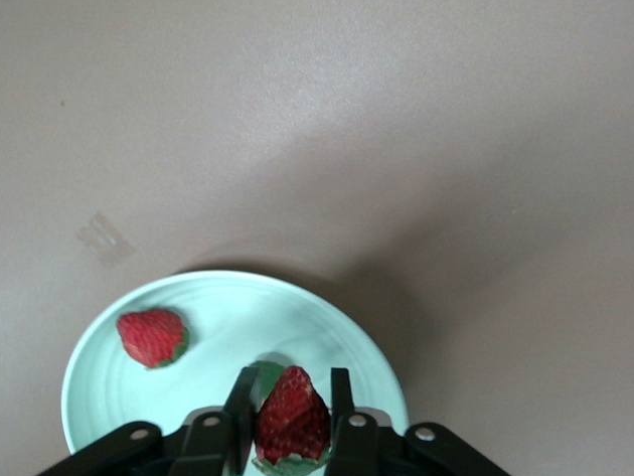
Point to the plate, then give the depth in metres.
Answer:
(225, 304), 0.221 metres

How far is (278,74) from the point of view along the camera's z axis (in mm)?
195

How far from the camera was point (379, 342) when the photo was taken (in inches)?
8.92

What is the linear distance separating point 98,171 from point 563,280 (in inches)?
10.30

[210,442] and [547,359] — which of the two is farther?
[547,359]

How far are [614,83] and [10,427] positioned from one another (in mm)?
407

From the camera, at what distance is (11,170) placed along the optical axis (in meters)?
0.216

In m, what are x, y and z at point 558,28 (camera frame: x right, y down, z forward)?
(0.113, -0.098, 0.182)

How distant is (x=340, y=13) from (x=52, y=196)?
0.183m

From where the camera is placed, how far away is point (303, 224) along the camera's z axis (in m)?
0.213

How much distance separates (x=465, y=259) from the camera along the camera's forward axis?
212 millimetres

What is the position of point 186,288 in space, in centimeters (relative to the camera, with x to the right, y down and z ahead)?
(-7.1, 2.8, 21.3)

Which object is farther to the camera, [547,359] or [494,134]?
[547,359]

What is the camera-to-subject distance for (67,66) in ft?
0.658

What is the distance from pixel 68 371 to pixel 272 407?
139 mm

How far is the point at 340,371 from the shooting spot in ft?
0.500

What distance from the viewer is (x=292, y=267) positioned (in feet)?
0.719

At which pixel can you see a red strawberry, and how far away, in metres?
(290, 414), 0.139 metres
